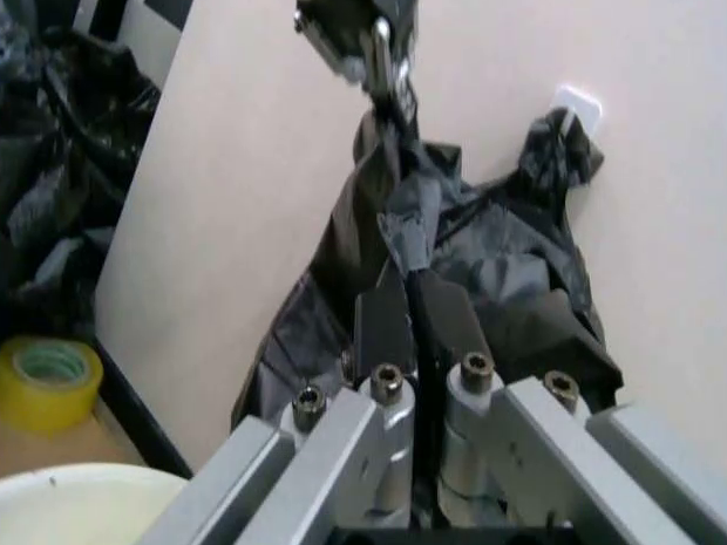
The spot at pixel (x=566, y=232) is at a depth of 36.7 centimeters.
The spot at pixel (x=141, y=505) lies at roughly 25.3 centimeters from the camera.
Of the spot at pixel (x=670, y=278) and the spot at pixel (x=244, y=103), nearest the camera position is the spot at pixel (x=670, y=278).
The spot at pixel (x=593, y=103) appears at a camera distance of 38.8 centimeters.
